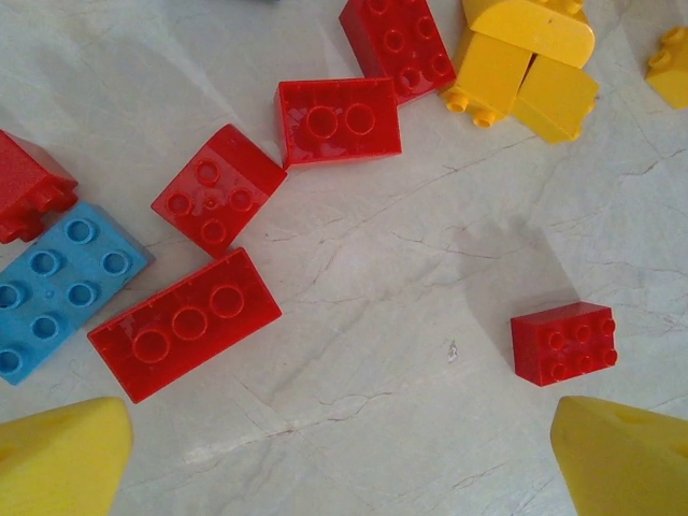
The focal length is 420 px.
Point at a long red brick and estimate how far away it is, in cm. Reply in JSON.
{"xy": [185, 323], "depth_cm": 16.0}
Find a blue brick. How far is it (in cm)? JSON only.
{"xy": [58, 288], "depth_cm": 15.0}
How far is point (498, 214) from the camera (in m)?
0.217
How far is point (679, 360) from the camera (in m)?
0.257
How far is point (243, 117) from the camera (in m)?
0.181
